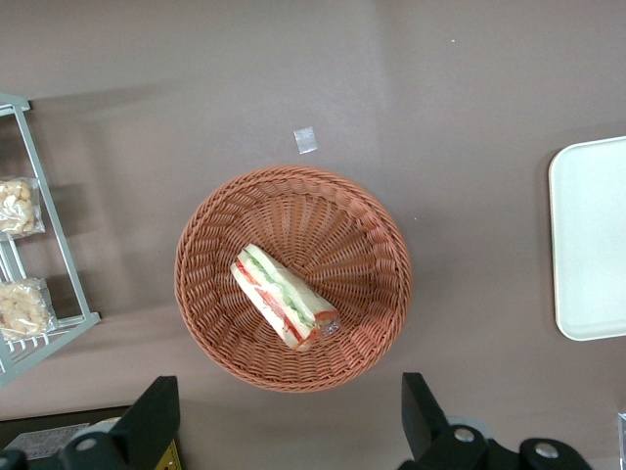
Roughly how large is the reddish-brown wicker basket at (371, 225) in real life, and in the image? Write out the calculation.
True size: about 29.6 cm
Edge pixels: (174, 279), (412, 279)
Apparent size = 412 - 174 = 238 px
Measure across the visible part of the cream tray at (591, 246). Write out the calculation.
True size: about 26.5 cm
Edge pixels: (586, 142), (586, 340)
Apparent size = 340 - 142 = 198 px
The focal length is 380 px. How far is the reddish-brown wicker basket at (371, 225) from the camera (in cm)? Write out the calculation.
Distance from the camera = focal length * true size / apparent size = 380 * 29.6 / 238 = 47.3 cm
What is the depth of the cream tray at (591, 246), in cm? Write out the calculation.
Distance from the camera = focal length * true size / apparent size = 380 * 26.5 / 198 = 50.9 cm
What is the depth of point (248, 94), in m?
0.486
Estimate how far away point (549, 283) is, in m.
0.513
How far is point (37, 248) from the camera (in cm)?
53.8
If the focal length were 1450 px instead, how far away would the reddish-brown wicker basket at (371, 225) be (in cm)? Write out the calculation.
Distance from the camera = focal length * true size / apparent size = 1450 * 29.6 / 238 = 180.3 cm
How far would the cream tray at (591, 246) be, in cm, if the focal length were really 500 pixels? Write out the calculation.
Distance from the camera = focal length * true size / apparent size = 500 * 26.5 / 198 = 66.9 cm
